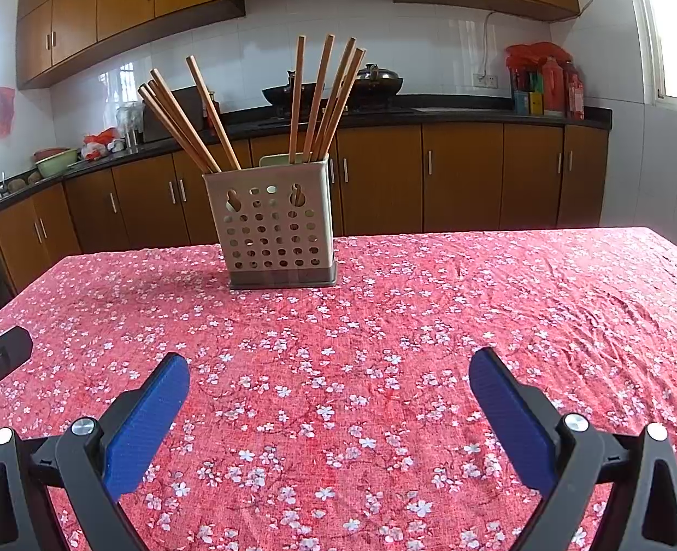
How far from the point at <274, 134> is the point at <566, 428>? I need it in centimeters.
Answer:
Around 150 cm, point to point.
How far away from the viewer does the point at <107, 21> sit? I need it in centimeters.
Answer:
Around 114 cm.
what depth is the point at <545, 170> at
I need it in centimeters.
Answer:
Maybe 145 cm.
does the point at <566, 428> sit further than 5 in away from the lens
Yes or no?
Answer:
No.
